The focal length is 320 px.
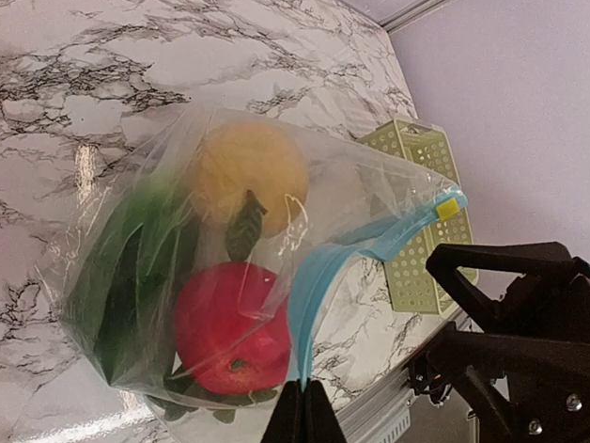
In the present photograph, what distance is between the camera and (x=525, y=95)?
0.516m

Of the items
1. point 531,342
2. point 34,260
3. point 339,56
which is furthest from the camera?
point 339,56

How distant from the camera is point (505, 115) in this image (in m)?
0.559

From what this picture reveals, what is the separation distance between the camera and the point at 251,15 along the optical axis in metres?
0.387

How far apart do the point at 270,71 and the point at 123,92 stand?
199mm

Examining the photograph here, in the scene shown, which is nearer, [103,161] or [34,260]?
[34,260]

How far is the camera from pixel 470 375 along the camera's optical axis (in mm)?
95

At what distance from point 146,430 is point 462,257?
0.267m

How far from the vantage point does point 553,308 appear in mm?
124

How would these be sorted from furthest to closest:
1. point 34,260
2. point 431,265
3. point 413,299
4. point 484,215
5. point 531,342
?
point 484,215, point 413,299, point 34,260, point 431,265, point 531,342

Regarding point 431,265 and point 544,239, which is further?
point 544,239

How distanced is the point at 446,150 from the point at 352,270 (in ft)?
1.029

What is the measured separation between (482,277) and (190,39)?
719 millimetres

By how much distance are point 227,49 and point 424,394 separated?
61.5 cm

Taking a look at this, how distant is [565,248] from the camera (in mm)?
126

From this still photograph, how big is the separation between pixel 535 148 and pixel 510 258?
0.586m

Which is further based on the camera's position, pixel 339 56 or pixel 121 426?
pixel 339 56

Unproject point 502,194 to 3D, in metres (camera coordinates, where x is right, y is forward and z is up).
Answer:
(0.450, 0.588, 0.062)

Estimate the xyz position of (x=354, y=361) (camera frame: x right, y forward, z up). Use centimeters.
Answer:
(7.7, 37.8, -18.0)

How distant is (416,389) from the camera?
1.475 ft

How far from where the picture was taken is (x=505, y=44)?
524mm

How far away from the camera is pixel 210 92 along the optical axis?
321mm

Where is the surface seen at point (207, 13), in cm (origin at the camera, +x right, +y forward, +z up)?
(-11.2, 33.5, 26.4)
